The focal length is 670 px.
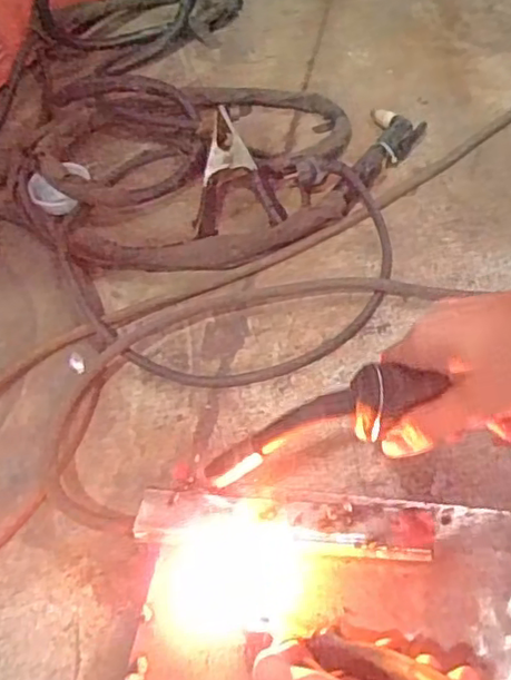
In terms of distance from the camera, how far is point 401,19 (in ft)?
3.07

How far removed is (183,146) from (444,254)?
337 mm

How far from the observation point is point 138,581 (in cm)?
52.4

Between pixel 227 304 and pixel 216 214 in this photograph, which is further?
pixel 216 214

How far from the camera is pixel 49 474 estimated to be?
0.57 meters

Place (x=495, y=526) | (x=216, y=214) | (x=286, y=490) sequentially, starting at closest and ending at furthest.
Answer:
(x=495, y=526) < (x=286, y=490) < (x=216, y=214)

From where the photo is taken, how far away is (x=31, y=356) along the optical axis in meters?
0.61

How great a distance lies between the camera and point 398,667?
0.39m

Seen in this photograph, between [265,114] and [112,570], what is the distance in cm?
56.2

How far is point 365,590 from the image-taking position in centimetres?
46.3

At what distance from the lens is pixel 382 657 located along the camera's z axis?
1.297 ft

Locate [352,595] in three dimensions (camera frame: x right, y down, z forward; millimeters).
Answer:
(66, 164, 461)

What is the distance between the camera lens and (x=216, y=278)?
0.68 meters

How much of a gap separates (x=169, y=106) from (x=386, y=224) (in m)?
0.32

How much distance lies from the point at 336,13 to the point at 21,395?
2.383ft

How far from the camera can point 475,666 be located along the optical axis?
429 millimetres

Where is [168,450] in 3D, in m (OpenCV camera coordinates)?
(-0.070, 0.088, 0.591)

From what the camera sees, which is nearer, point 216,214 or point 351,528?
point 351,528

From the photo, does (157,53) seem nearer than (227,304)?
No

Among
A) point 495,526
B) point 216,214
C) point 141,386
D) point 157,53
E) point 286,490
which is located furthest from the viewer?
point 157,53

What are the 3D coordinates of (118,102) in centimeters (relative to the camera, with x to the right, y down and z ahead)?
(-16.7, -29.8, 81.2)

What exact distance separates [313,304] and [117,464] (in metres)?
0.23

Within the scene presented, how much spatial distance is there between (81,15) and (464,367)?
2.801ft
